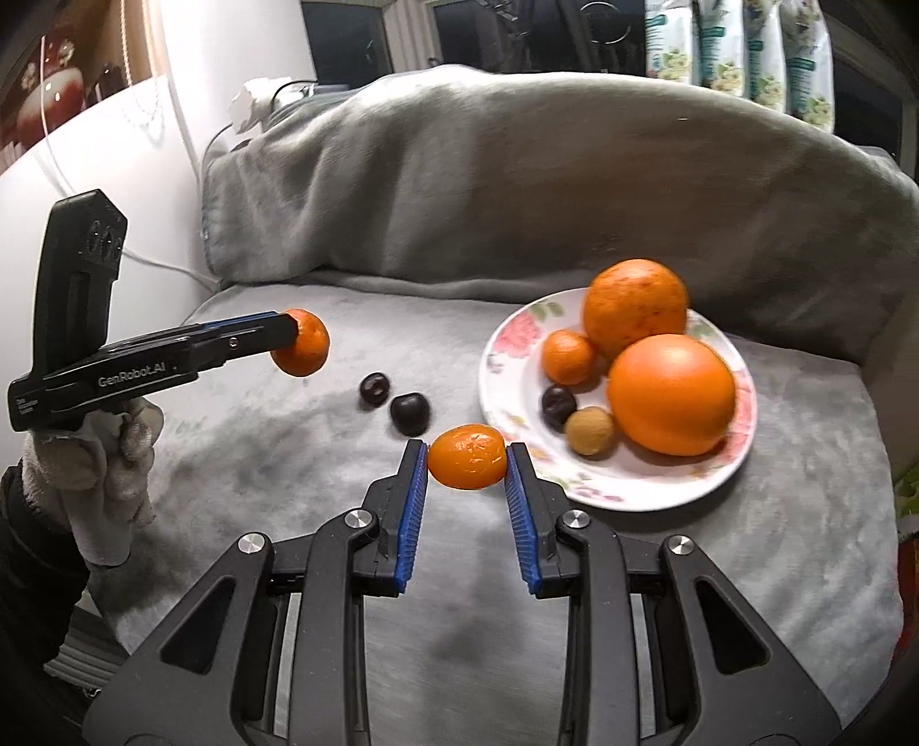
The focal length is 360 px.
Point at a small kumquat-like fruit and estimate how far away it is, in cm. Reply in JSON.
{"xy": [467, 457], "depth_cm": 11.0}
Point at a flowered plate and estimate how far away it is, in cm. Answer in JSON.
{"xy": [621, 494], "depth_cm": 14.8}
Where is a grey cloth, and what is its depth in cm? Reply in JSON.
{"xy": [276, 459], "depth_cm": 22.3}
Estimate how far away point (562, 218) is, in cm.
24.8
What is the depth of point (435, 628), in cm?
13.3
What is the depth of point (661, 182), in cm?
19.4
